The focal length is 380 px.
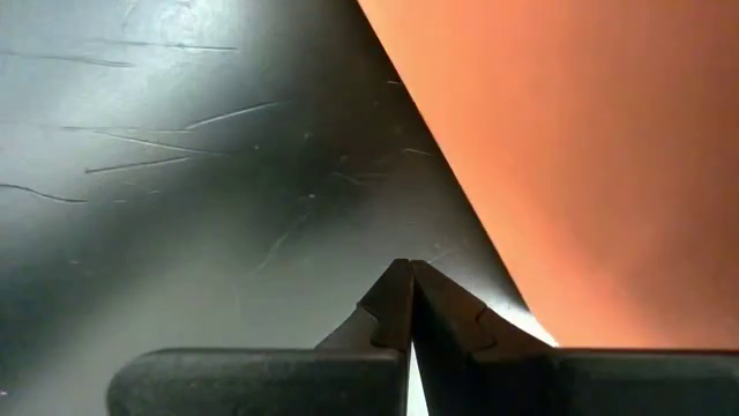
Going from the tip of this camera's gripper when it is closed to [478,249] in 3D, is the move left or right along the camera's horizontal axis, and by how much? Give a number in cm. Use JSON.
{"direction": "right", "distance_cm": 3.4}

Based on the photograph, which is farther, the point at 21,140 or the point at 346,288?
the point at 346,288

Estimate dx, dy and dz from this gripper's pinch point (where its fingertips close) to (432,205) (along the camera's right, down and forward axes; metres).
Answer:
(0.013, -0.022, 0.037)

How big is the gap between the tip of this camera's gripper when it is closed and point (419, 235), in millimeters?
40

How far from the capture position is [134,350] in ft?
0.414

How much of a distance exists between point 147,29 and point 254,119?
0.037m

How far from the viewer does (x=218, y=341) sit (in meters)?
0.135

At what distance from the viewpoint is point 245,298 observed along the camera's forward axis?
0.135 m

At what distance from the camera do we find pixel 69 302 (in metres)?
0.116

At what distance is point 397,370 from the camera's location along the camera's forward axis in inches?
1.41

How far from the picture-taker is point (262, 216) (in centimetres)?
12.9

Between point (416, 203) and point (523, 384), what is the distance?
4.22 inches

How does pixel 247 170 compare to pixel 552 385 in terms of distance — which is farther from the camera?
pixel 247 170

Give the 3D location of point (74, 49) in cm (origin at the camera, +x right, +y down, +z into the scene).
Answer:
(-8.1, -4.4, 10.1)

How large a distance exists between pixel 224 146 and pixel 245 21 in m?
0.038

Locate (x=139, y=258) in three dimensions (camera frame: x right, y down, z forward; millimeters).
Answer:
(-76, 15, 120)

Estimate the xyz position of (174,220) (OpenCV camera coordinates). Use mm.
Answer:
(-64, 3, 120)

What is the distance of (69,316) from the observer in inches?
4.63

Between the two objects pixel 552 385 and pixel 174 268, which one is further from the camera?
pixel 174 268

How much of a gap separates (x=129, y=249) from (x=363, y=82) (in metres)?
0.093

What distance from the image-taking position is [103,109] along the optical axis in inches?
4.18

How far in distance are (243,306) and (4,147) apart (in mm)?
82

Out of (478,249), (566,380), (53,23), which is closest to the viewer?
(566,380)

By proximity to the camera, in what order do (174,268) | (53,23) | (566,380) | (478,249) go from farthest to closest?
(478,249) → (174,268) → (53,23) → (566,380)

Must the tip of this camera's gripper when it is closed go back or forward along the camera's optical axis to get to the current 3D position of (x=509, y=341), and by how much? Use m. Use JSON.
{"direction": "back", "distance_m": 0.049}

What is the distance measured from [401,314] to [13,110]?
11.6 cm

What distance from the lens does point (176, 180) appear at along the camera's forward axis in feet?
0.384
